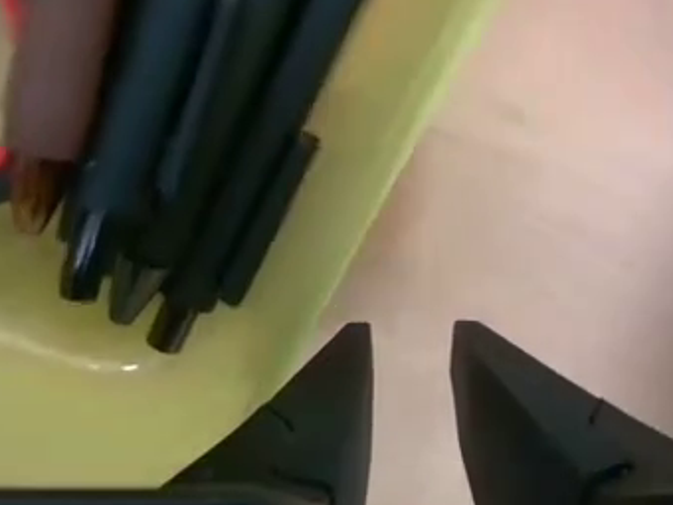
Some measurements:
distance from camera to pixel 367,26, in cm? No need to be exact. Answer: 11 cm
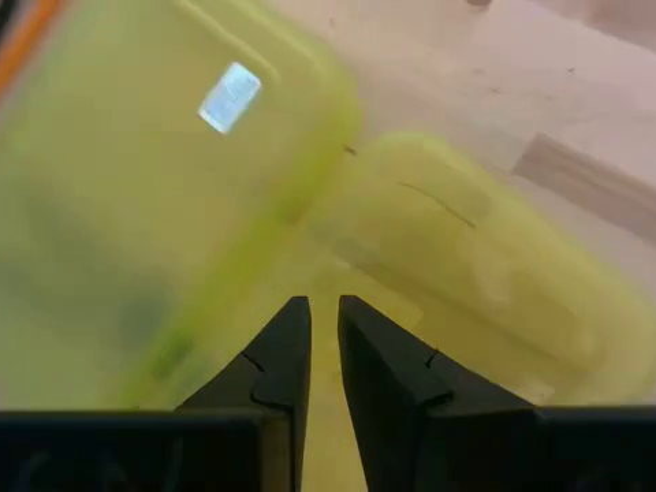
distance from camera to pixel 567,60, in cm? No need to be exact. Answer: 19 cm
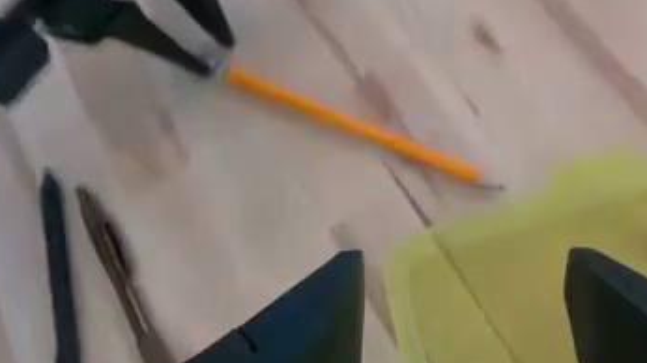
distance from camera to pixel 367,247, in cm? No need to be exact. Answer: 31 cm
